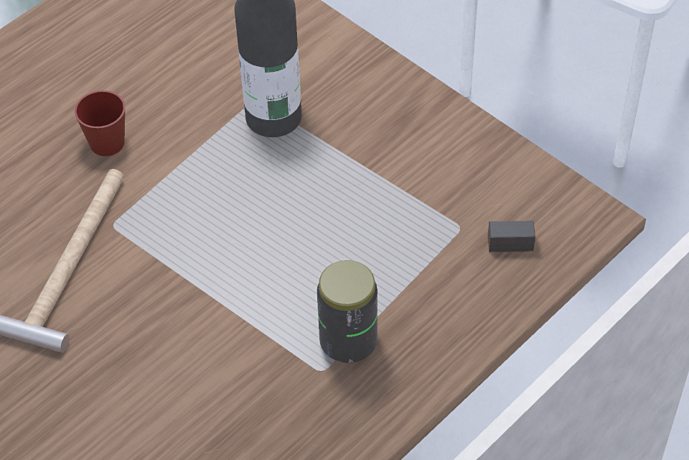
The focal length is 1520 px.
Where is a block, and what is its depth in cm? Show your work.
Location: (511, 236)
Edge pixels: (487, 236), (535, 235)
Span in pixels = sqrt((535 - 487)^2 + (236 - 235)^2) = 48 px
True span ≈ 6.8 cm
Distance from the camera = focal length * true span / span in pixels = 1520 * 6.8 / 48 = 215.3 cm
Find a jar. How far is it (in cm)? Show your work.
Location: (347, 311)
Edge pixels: (318, 311), (377, 311)
Span in pixels = 377 - 318 = 59 px
True span ≈ 7.8 cm
Distance from the camera = focal length * true span / span in pixels = 1520 * 7.8 / 59 = 200.9 cm
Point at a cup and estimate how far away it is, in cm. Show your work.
Location: (102, 121)
Edge pixels: (100, 90), (100, 155)
Span in pixels = 155 - 90 = 65 px
True span ≈ 9.8 cm
Distance from the camera = focal length * true span / span in pixels = 1520 * 9.8 / 65 = 229.2 cm
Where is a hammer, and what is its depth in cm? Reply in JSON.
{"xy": [62, 275], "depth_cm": 215.3}
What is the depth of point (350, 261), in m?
2.02
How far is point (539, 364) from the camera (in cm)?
291.9
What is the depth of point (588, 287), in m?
3.03
